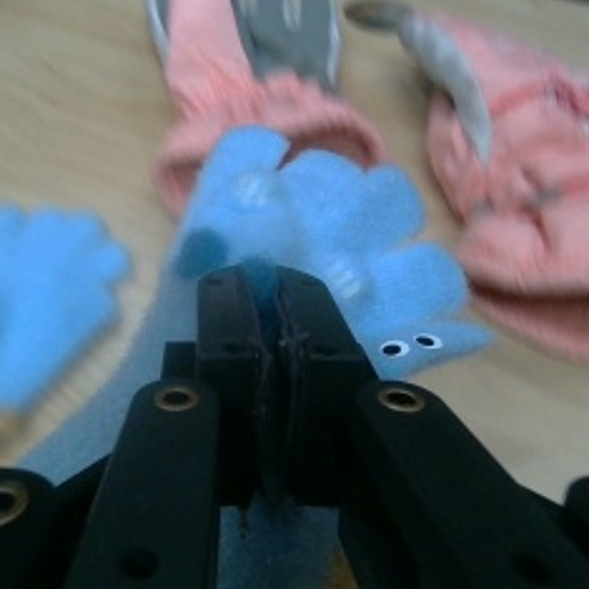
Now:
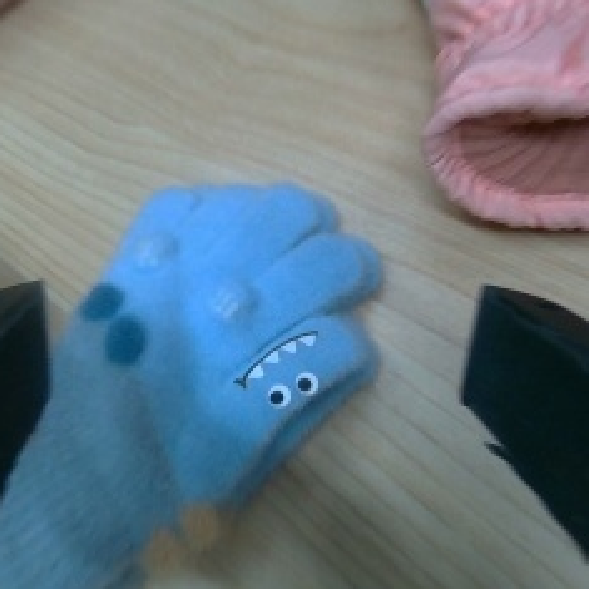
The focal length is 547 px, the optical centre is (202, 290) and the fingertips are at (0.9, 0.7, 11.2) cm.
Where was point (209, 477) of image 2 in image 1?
[8, 392]
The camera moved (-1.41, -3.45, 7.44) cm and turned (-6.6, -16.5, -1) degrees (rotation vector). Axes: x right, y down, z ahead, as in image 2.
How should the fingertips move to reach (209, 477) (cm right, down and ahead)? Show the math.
Match in image 1: (8, 392)
Lens distortion: small
Without the rotation = (8, 392) rotated by (6.6, 16.5, 1) degrees = (174, 322)
Disparity in y = 322 - 477 = -155 px
Pixels from centre = 322 - 290 = 32 px
Depth = (focal length * move down - pixels from centre * move ahead) / disparity = (547 * (-3.45) - 32 * 7.44) / (-155) = (-1887.15 - 238.08) / (-155) = -2125.23 / (-155) = 13.7 cm
Right of the camera = (x - centre x) * depth / focal length = (209 - 202) * 13.7 / 547 = 0.2 cm
Down from the camera = (y - centre y) * depth / focal length = (477 - 290) * 13.7 / 547 = 4.7 cm
Offset = (right, down, depth) - fingertips = (0.2, 4.7, 13.7) - (0.9, 0.7, 11.2) = (-0.7, 4.0, 2.5) cm
Between the fingers? no
